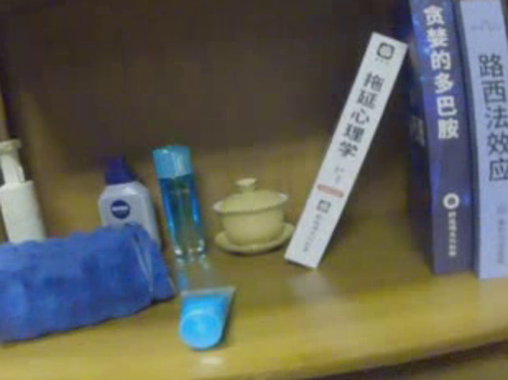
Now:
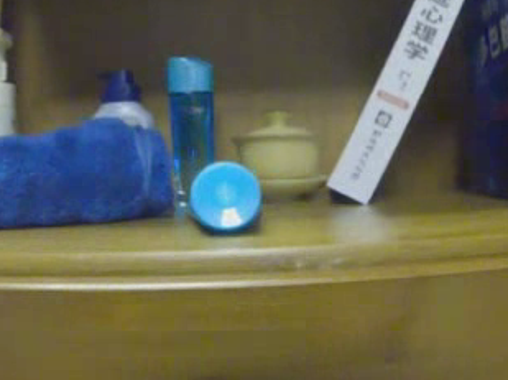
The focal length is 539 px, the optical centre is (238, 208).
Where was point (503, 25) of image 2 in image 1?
[419, 124]
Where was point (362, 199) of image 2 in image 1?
[312, 265]
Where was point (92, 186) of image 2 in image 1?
[114, 297]
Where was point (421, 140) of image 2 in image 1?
[375, 177]
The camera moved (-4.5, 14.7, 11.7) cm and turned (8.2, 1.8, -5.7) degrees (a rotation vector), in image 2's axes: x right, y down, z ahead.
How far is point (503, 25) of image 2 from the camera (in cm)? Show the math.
Same point in image 1: (419, 124)
Lens distortion: too large to triangulate
Depth: about 33.3 cm
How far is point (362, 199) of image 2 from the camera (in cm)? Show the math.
Same point in image 1: (312, 265)
Lens distortion: too large to triangulate
Depth: about 38.2 cm
